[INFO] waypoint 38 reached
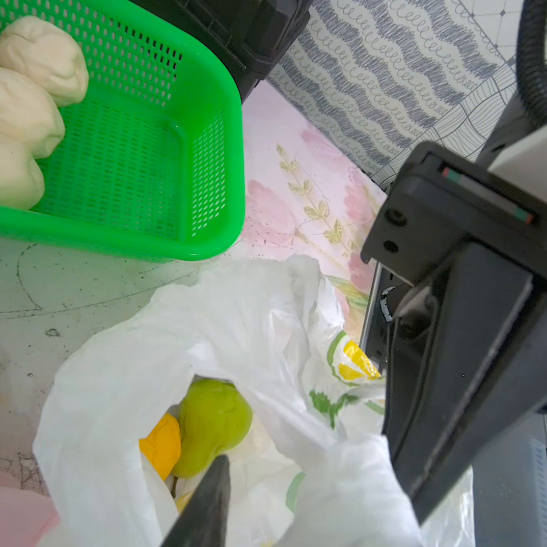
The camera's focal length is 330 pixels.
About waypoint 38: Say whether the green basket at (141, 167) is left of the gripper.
yes
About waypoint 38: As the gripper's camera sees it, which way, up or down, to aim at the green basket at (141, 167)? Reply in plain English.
Should be up.
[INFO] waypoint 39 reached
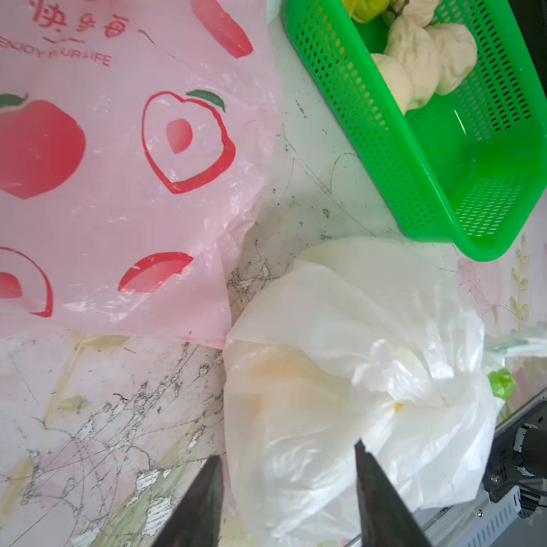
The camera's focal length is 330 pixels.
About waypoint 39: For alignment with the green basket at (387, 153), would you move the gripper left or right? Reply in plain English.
The green basket at (387, 153)? right.
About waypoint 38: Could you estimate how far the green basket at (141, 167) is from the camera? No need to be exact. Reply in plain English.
It's 16 inches away.
